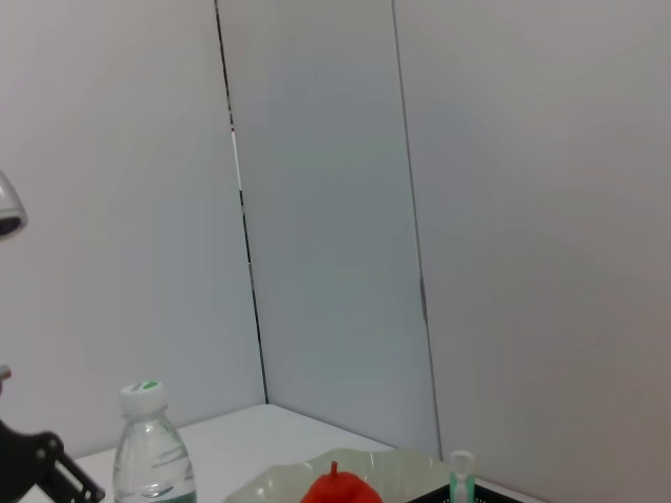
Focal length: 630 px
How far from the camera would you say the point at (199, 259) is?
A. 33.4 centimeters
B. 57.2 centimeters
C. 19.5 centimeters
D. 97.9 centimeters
D
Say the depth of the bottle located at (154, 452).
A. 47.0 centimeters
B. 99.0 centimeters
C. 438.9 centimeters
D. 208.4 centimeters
A
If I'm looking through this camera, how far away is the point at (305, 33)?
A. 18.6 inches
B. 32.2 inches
B
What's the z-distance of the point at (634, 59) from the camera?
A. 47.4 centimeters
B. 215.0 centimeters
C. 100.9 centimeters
A
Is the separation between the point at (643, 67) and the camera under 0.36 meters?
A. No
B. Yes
A
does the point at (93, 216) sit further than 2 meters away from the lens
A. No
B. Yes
A
